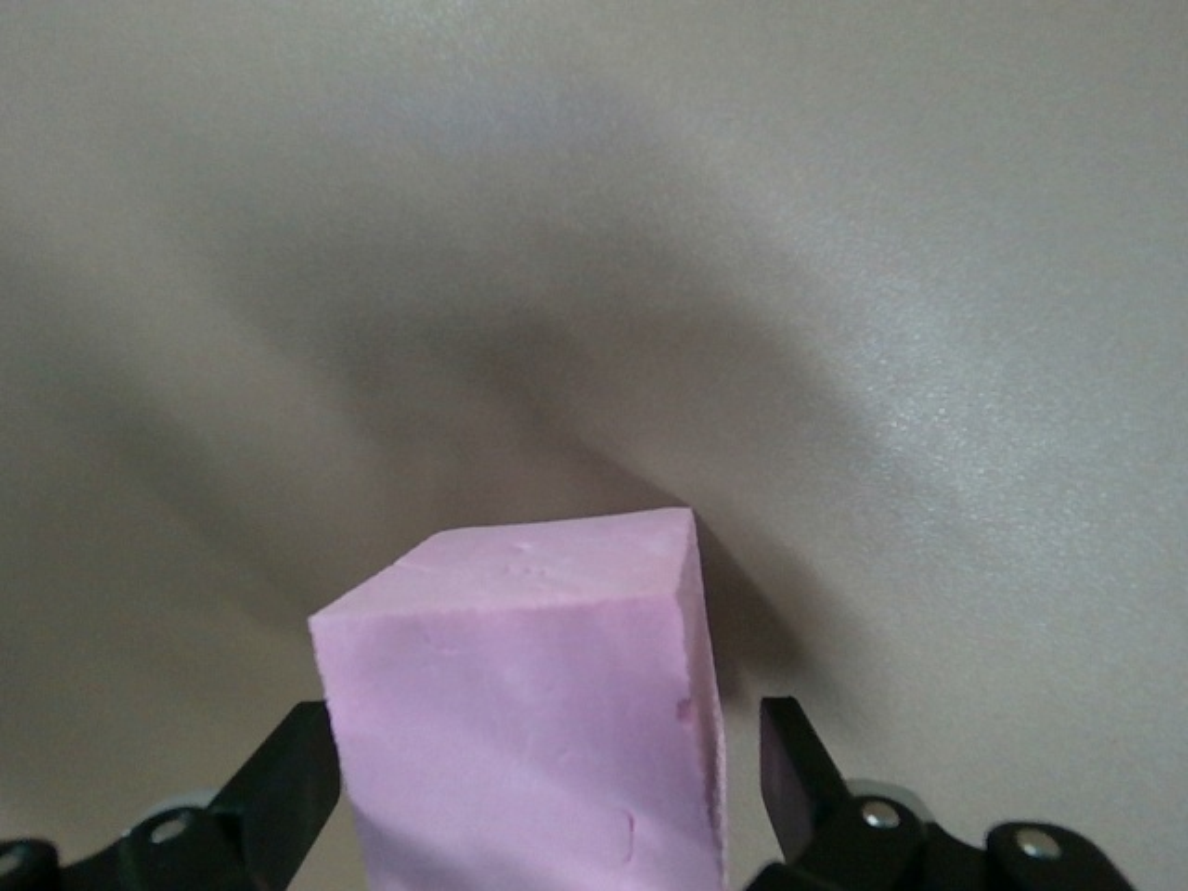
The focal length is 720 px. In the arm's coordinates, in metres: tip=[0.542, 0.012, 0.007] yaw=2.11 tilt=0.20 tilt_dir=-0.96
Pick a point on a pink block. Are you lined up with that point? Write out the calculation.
Pink block: pixel (516, 676)
Going straight down, the gripper lands at: (551, 709)
Gap right in the picture ~ 0.006 m (as if seen from straight overhead; perspective puts the point's pixel left of the landing spot)
Gap up in the picture ~ 0.030 m
Picture right, in the arm's axes = (cos(yaw), sin(yaw)) = (cos(2.11), sin(2.11)) = (-0.513, 0.858)
Picture up, in the arm's axes = (-sin(yaw), cos(yaw)) = (-0.858, -0.513)
Move = gap right * picture right + gap up * picture up = 0.006 * (-0.513, 0.858) + 0.030 * (-0.858, -0.513) = (-0.029, -0.010) m
New position = tip + move = (0.542, 0.012) + (-0.029, -0.010) = (0.513, 0.002) m
Distance to move = sqrt((-0.029)**2 + (-0.010)**2) = 0.031 m
Lined up (within 0.02 m)? 0.031 >= 0.02, so no
